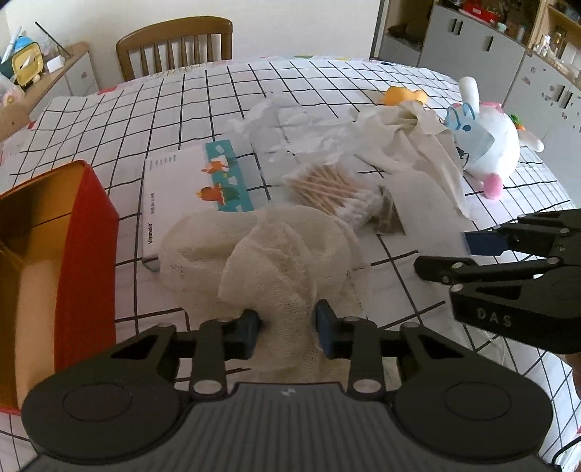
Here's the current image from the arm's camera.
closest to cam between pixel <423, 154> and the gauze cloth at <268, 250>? the gauze cloth at <268, 250>
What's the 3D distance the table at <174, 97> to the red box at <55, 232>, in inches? roughly 9.9 inches
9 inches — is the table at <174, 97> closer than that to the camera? no
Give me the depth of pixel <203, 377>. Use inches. roughly 2.4 inches
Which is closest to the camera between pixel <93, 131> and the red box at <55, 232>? the red box at <55, 232>
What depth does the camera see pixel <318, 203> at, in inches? roughly 8.0 inches
